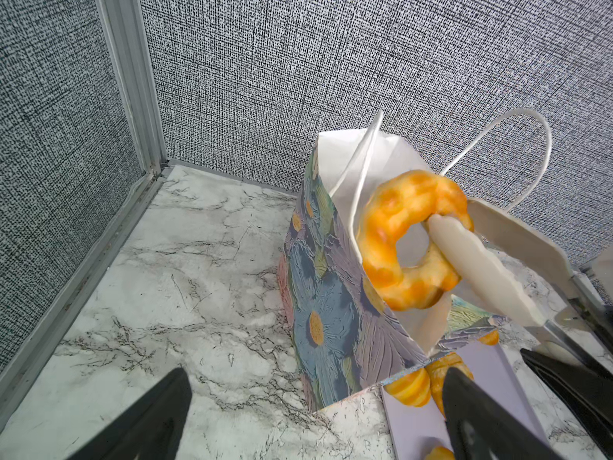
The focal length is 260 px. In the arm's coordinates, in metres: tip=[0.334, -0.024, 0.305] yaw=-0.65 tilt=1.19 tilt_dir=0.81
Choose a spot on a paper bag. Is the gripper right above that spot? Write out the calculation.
Paper bag: at (332, 318)
Where the gripper would land: (246, 445)
Error right in the image ≈ 0.061 m
Error up in the image ≈ 0.089 m
Image right, in the arm's axes = (cos(yaw), sin(yaw)) = (cos(-0.65), sin(-0.65)) = (0.796, -0.605)
Image up, in the arm's axes = (-sin(yaw), cos(yaw)) = (0.605, 0.796)
Move = error right × image right + error up × image up = 0.061 × (0.796, -0.605) + 0.089 × (0.605, 0.796) = (0.102, 0.034) m
New position = tip + move = (0.334, -0.024) + (0.102, 0.034) = (0.436, 0.010) m
Distance to move = √(0.102² + 0.034²) = 0.108 m
Lined up (within 0.02 m)? 0.108 ≥ 0.02, so no
